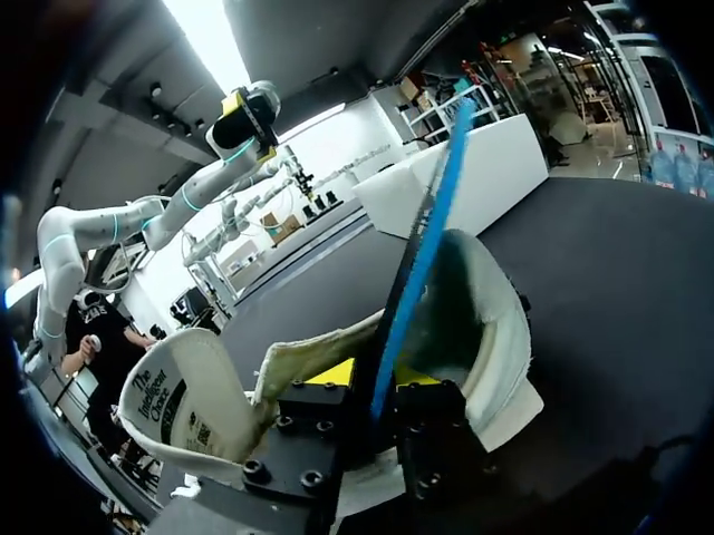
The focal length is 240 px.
Depth reading at the spot at pixel (441, 130)?
11.4 feet
Distance of the spot at pixel (444, 94) from the lens?
8.8 feet
Could you estimate how far the spot at pixel (309, 362) is from the camera?
0.4 feet
what depth is the spot at pixel (278, 162) at
4.3 feet
So how much further back is the spot at pixel (253, 192) than the spot at pixel (552, 236), then?
12.2 feet
